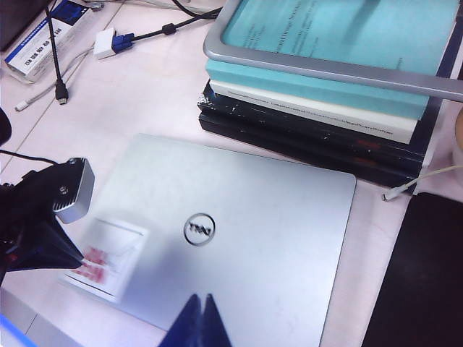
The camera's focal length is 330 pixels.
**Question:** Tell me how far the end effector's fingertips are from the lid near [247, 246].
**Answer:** Around 29.5 cm.

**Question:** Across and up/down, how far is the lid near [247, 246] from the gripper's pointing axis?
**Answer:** 1.8 cm to the right, then 19.4 cm down.

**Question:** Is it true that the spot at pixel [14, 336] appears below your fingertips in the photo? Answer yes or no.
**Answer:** Yes.

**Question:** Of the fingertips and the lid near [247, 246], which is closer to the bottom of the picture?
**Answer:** The fingertips.

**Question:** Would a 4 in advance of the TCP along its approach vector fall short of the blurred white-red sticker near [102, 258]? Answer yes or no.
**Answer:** Yes.

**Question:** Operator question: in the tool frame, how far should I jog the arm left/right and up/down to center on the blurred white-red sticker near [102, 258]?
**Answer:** 16.9 cm to the left, then 23.8 cm down.

